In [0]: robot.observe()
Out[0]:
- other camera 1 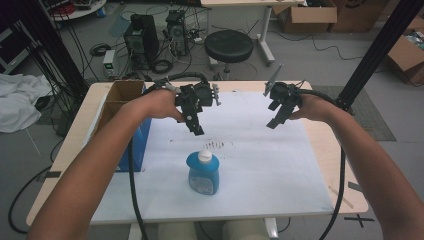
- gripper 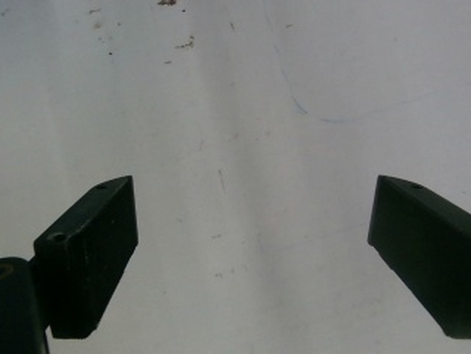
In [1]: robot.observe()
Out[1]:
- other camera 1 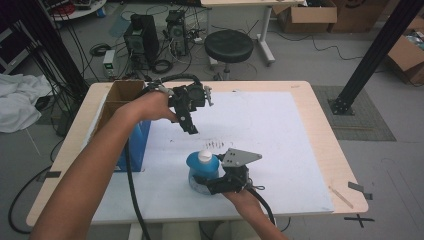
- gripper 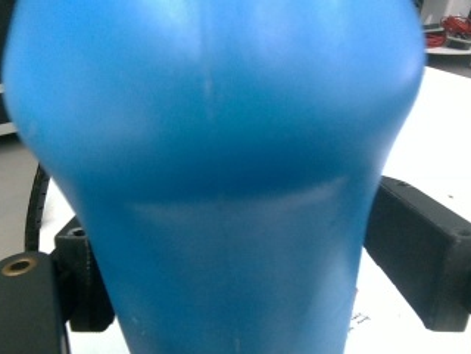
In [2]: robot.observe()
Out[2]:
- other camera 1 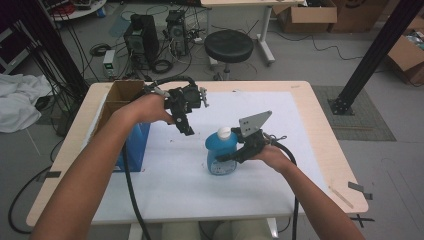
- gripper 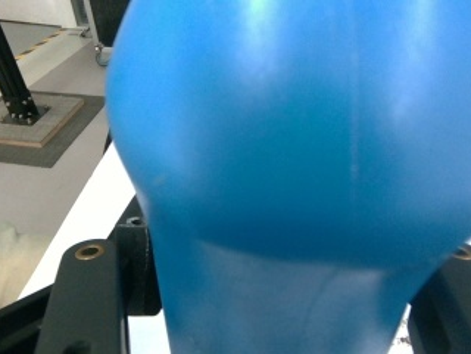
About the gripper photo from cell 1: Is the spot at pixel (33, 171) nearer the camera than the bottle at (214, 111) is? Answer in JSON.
{"value": false}
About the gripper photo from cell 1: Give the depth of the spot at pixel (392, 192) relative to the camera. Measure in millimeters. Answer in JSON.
{"value_mm": 87}
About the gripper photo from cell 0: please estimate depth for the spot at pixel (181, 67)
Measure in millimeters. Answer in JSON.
{"value_mm": 223}
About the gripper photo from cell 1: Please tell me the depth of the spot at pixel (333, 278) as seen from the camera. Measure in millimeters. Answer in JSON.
{"value_mm": 61}
